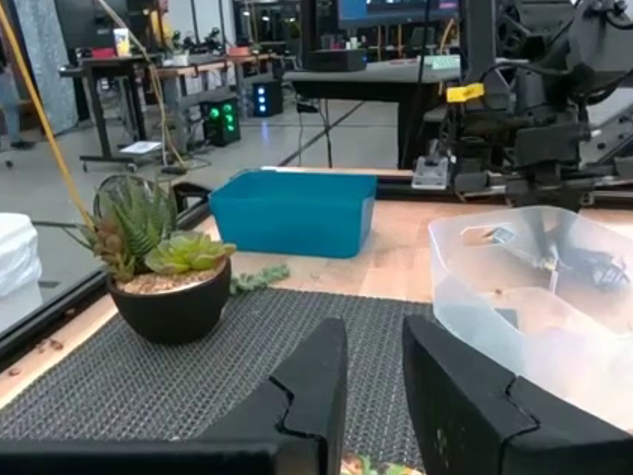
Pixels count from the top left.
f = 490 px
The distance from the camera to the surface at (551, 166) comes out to 0.451 metres.
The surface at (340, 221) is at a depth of 0.535 metres.
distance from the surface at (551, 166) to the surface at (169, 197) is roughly 0.350 metres
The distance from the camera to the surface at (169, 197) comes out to 0.427 metres.
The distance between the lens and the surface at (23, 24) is 3.970 metres.
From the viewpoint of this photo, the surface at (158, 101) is 4.086 metres away.
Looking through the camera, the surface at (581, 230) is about 0.425 metres away.
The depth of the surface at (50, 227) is 3.123 metres.
